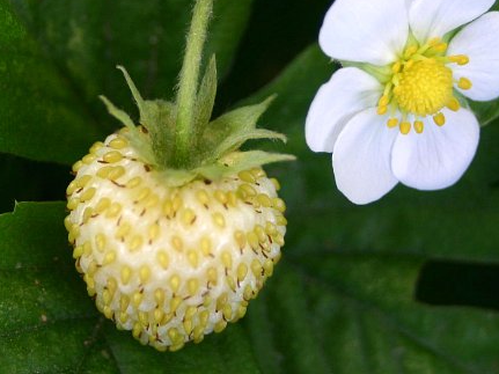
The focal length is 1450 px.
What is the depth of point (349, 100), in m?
0.093
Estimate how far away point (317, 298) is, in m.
0.111
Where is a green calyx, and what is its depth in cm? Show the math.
Pixel: (204, 138)
Opposite edges: (109, 110), (292, 156)
Apparent size = √((292 - 109)² + (156 - 110)²) = 189 px
Actual size ≈ 1.2 cm
Depth = focal length · actual size / apparent size = 1450 · 1.2 / 189 = 9.2 cm
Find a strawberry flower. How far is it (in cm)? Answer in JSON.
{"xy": [410, 80], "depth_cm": 9.3}
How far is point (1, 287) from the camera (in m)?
0.093
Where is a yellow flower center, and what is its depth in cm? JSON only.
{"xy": [420, 86], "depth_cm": 9.3}
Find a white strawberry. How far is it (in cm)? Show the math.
Pixel: (176, 221)
Opposite edges: (153, 344), (211, 64)
Apparent size = √((211 - 153)² + (344 - 64)²) = 286 px
Actual size ≈ 1.7 cm
Depth = focal length · actual size / apparent size = 1450 · 1.7 / 286 = 8.6 cm
